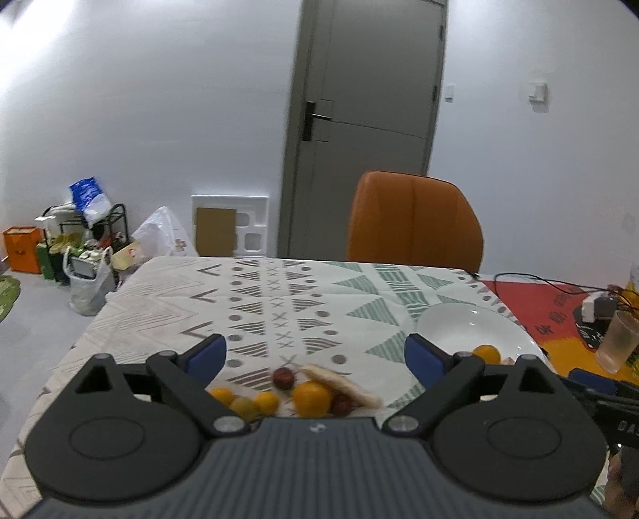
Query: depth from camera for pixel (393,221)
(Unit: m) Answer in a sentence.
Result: It's about 0.82 m away.
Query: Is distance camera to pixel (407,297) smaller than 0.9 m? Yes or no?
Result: yes
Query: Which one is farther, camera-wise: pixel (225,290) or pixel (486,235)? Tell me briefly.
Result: Pixel (486,235), by depth.
